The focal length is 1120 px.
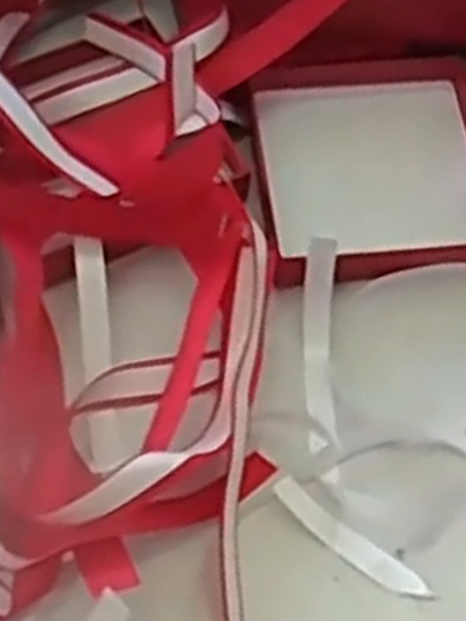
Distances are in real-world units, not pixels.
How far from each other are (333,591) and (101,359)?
0.114 m

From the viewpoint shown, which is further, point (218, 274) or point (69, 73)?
point (69, 73)

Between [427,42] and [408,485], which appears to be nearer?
[408,485]

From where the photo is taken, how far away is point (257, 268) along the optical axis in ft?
1.319

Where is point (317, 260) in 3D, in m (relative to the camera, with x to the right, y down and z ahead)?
(0.031, -0.019, 0.408)

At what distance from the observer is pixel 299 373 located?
0.411 metres

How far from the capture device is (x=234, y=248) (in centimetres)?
40.1

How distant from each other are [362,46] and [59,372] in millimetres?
190

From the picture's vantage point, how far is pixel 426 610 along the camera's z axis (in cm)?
37.4

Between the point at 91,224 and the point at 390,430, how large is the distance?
0.424ft

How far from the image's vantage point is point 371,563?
37.9 centimetres

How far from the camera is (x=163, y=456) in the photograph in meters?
0.360

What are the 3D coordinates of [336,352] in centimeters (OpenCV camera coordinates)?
(3.8, 1.5, 41.2)

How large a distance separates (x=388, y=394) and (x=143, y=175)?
0.389 ft

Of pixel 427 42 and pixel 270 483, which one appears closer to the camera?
pixel 270 483

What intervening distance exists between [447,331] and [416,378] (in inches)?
0.94

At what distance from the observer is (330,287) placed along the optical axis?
1.350 feet

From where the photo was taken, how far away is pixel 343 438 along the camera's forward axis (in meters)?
0.399

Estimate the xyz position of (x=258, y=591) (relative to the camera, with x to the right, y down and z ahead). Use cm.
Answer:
(0.8, 9.2, 37.1)

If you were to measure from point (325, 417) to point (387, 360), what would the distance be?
0.105 ft

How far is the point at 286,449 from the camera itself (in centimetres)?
39.6
